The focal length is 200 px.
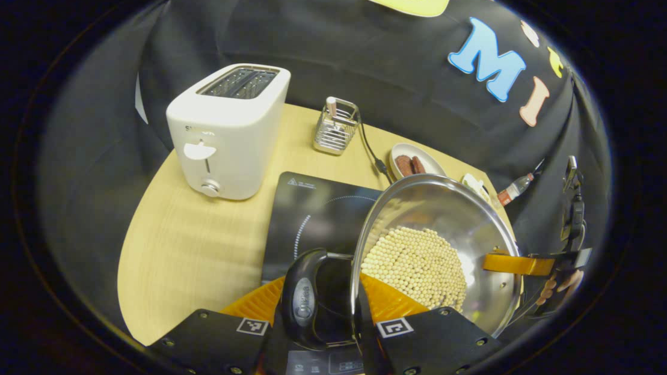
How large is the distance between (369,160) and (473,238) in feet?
1.020

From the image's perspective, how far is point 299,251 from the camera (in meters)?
0.221

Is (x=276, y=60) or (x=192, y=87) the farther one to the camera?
(x=276, y=60)

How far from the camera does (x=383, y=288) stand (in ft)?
0.378

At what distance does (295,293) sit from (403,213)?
0.188m

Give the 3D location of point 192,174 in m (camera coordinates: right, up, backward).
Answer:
(-0.197, 0.020, -0.216)

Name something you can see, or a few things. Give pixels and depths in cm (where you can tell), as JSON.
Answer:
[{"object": "wire basket", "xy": [336, 127]}, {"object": "wooden table", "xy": [193, 252], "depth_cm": 20.1}, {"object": "black induction cooktop", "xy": [313, 210], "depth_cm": 26.4}, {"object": "steel pot", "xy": [441, 204], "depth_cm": 24.7}]

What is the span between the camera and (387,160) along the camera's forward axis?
0.492 m

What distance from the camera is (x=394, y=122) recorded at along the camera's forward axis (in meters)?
0.584

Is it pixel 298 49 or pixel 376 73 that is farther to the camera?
pixel 376 73

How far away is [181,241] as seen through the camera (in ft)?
0.665

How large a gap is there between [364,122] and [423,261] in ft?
1.668

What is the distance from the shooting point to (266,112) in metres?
0.192

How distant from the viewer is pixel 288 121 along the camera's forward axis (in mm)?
455

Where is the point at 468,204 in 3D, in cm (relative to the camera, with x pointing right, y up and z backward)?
(20.5, -2.9, -23.7)

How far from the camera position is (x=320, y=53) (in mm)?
390

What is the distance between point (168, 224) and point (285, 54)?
517 mm
